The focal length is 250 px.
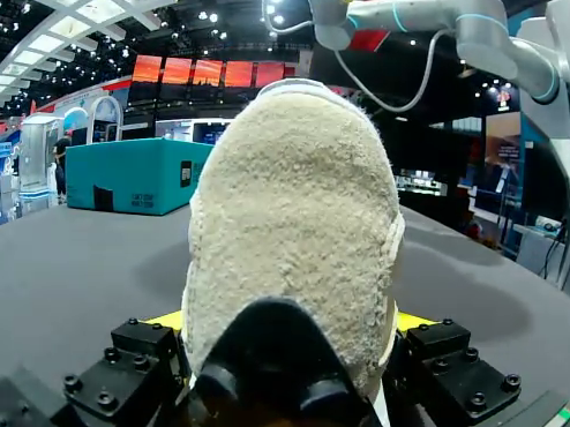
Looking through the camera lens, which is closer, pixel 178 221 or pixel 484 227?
pixel 178 221

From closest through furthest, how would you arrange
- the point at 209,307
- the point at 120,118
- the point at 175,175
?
the point at 209,307 → the point at 175,175 → the point at 120,118

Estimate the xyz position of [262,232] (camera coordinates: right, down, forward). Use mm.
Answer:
(-6, 5, 64)

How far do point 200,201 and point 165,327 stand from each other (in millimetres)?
47

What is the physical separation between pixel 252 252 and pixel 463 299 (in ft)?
0.725

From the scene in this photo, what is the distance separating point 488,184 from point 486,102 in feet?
4.540

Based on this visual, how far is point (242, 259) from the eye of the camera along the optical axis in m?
0.062

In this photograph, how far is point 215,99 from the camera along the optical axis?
4629mm

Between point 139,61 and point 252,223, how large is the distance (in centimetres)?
645.7

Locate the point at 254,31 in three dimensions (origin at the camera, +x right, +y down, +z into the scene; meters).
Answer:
(-0.737, -3.960, 4.219)

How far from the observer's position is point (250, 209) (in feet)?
0.216

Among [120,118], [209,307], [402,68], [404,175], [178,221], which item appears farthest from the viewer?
[120,118]

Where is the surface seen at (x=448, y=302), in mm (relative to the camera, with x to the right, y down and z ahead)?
(146, 80, 173)

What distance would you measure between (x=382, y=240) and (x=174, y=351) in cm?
8.0

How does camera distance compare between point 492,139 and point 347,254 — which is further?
point 492,139

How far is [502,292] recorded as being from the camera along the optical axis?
177mm

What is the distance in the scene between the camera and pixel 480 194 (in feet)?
10.078

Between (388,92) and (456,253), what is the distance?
2.422m

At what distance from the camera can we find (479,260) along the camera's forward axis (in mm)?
276

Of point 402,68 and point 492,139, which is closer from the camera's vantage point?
point 402,68

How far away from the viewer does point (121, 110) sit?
4.351 meters

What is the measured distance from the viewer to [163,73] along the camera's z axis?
4.337 metres

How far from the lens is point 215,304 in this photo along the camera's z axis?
0.061 meters
